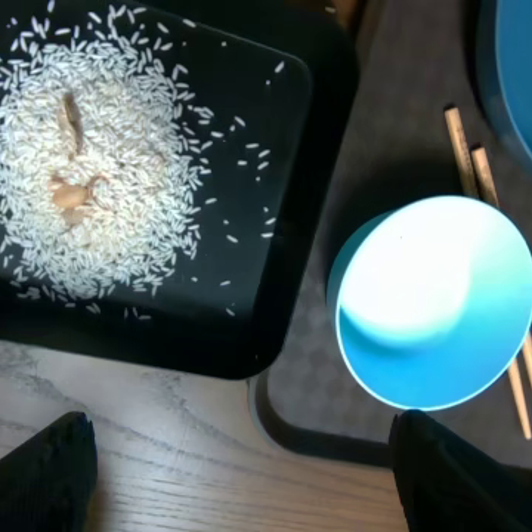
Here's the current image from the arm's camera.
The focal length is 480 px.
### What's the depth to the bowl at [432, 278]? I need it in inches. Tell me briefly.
The depth of the bowl at [432, 278] is 11.9in.

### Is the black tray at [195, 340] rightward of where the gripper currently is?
No.

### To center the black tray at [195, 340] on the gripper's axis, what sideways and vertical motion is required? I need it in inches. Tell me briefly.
It's 1.0in left and 3.6in down.

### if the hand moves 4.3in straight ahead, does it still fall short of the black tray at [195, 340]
Yes.

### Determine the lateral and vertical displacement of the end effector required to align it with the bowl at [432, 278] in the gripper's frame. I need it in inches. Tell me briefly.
Shift 4.8in right and 2.7in down.

